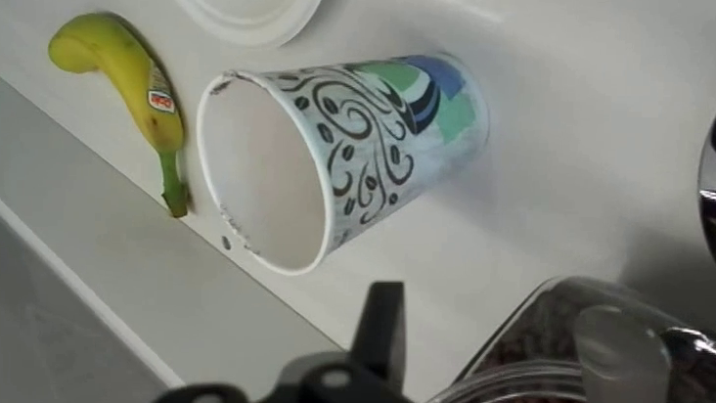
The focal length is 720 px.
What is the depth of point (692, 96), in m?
0.28
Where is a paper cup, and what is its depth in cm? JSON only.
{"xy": [331, 140], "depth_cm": 27.1}
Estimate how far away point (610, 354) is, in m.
0.19
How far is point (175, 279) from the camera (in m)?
0.56
